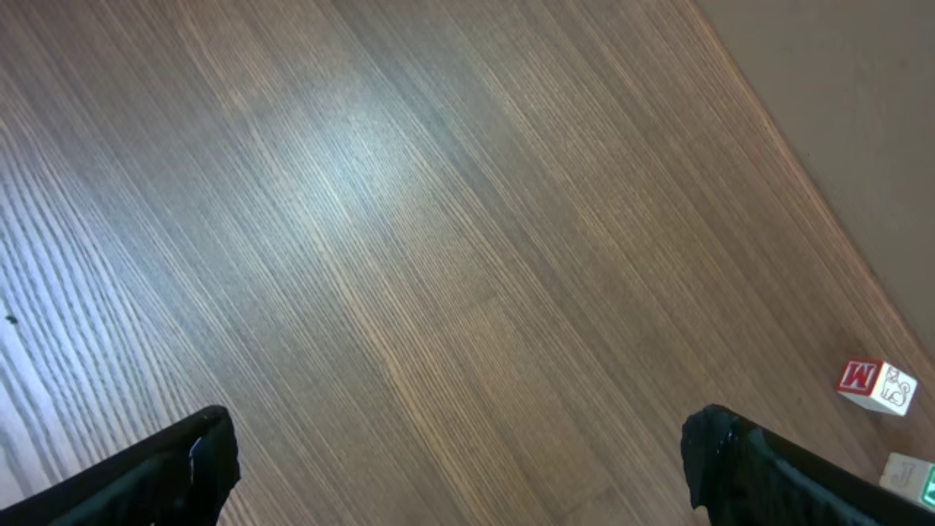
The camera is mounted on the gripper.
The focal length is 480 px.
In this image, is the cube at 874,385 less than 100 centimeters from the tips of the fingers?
yes
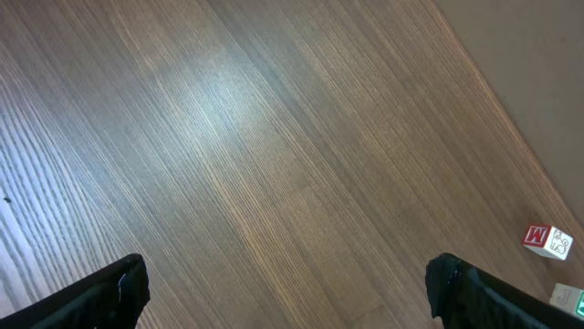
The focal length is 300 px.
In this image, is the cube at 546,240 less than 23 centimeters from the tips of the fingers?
no
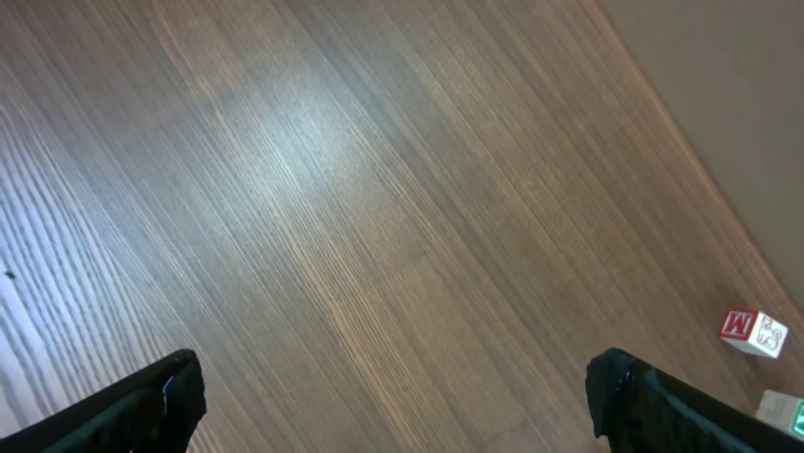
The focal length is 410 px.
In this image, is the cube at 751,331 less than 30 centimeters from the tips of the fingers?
no
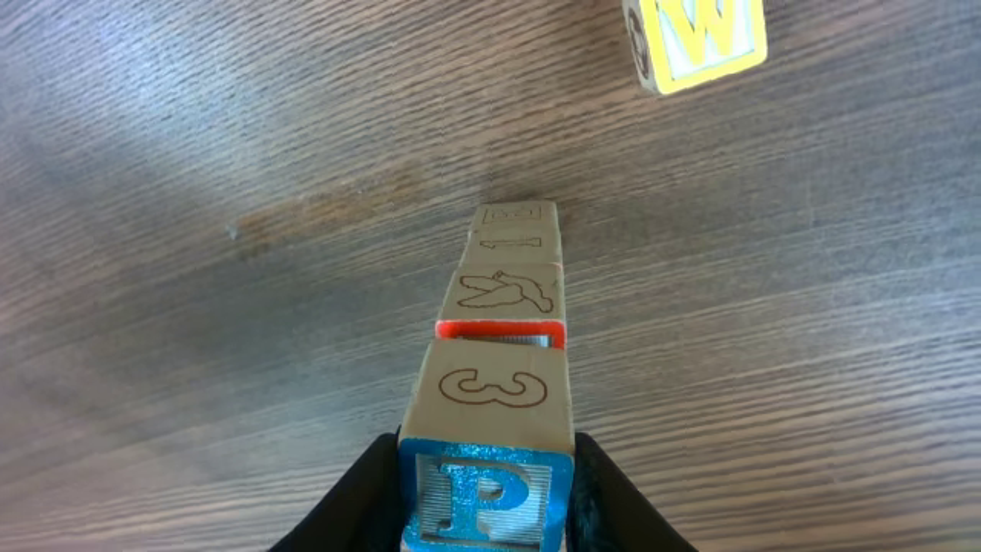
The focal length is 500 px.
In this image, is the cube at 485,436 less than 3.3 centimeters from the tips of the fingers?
yes
